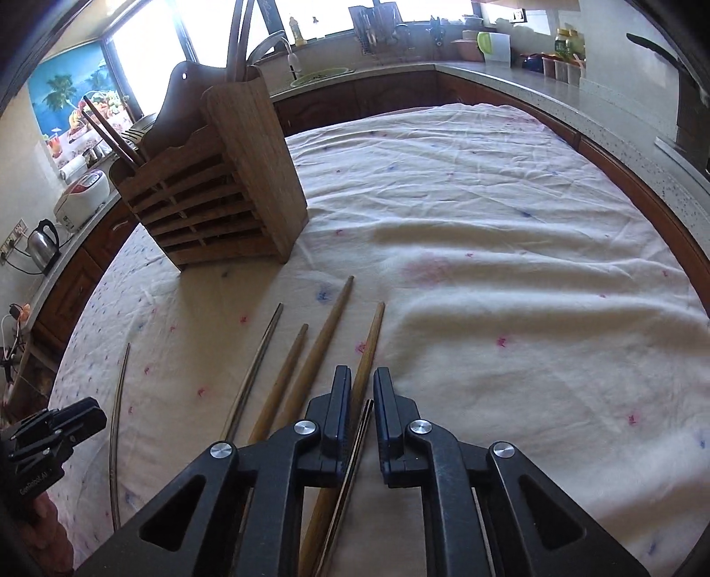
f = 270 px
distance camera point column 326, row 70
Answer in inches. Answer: Looks like 40 inches.
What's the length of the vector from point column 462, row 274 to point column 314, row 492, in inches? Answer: I'd say 6 inches.
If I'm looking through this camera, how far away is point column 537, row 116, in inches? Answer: About 12 inches from the camera.
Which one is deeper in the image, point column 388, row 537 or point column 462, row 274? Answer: Probably point column 462, row 274.
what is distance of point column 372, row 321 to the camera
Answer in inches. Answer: Roughly 6 inches from the viewpoint.
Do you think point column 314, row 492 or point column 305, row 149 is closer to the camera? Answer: Should be point column 314, row 492.
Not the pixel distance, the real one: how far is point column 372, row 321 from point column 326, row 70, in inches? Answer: Around 59 inches.
